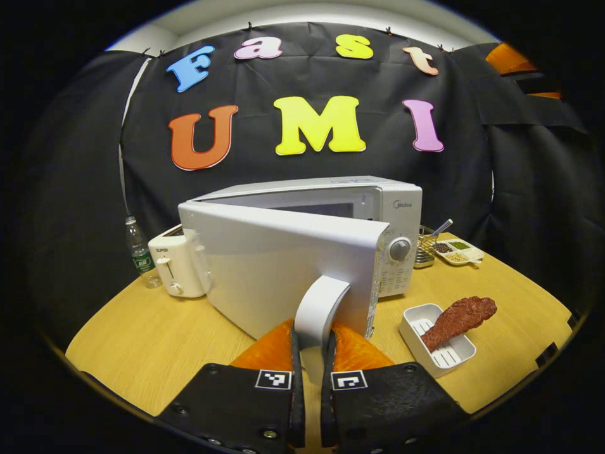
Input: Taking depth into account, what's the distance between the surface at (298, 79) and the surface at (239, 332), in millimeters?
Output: I get 964 mm.
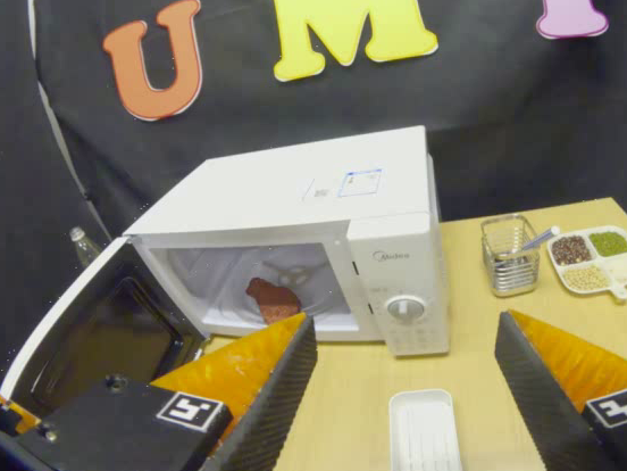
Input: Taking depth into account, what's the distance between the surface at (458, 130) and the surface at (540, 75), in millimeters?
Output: I get 227 mm.
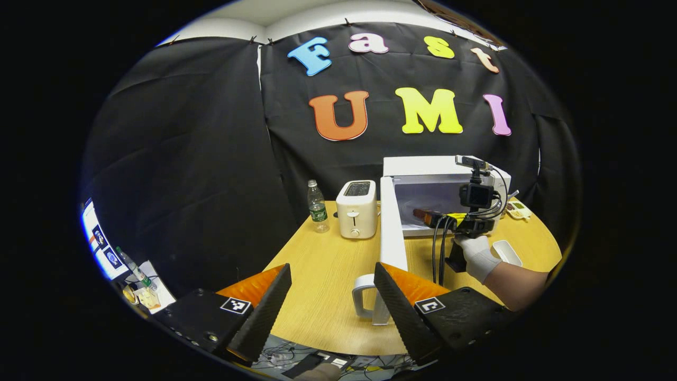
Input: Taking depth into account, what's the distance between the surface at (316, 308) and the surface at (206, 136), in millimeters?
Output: I get 821 mm.
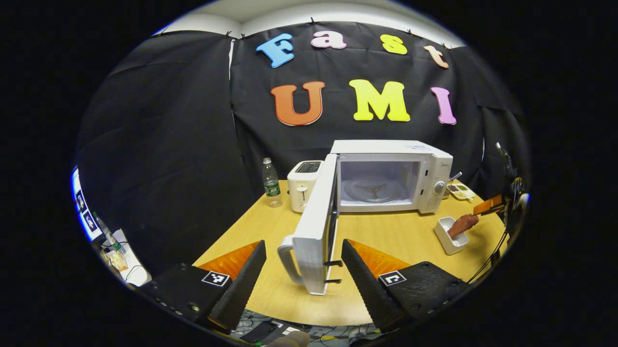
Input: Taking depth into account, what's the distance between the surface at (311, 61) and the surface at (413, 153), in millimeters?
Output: I get 808 mm.
